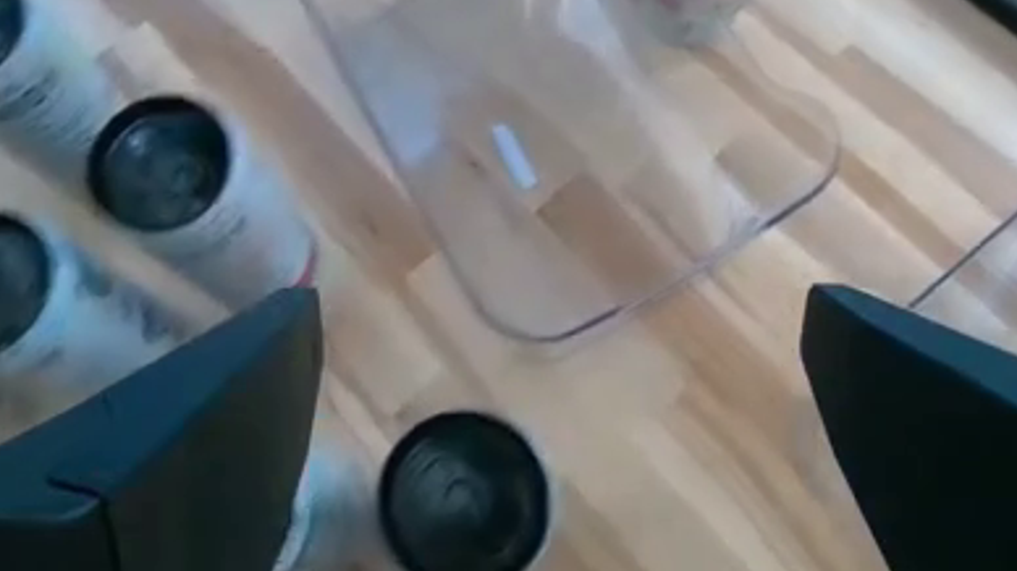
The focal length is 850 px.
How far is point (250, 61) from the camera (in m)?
0.498
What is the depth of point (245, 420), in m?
0.080
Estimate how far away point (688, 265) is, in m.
0.442
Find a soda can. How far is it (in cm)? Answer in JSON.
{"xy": [182, 184], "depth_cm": 30.4}
